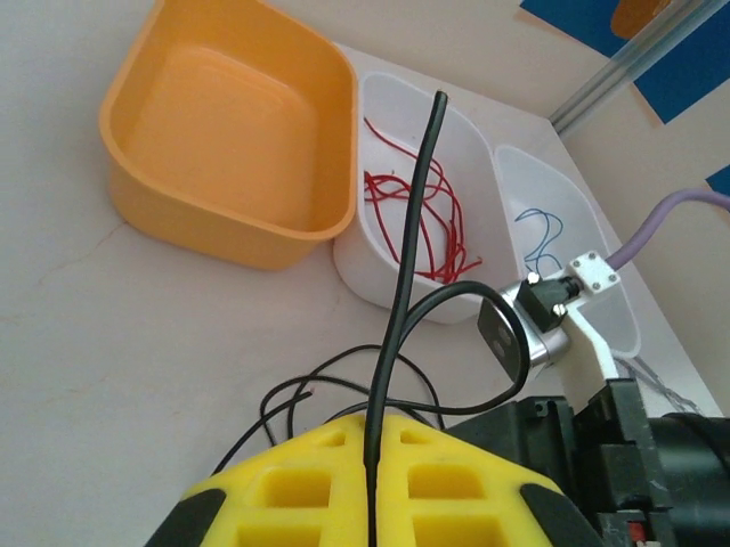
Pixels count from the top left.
Do you think pixel (318, 117) or pixel (187, 422) is closer to the camera? pixel (187, 422)
How far is pixel (373, 133) from where the picture was taken (cm)? Round it. about 48cm
Which sits in front relative to the camera, pixel (538, 446) or pixel (662, 513)? pixel (662, 513)
how far away is pixel (27, 104) from the camera in this shot
(Unit: cm) Round it. about 30cm
Compute the norm of the vector from pixel (187, 422) to pixel (318, 117). (Unit: cm) Round it. about 30cm
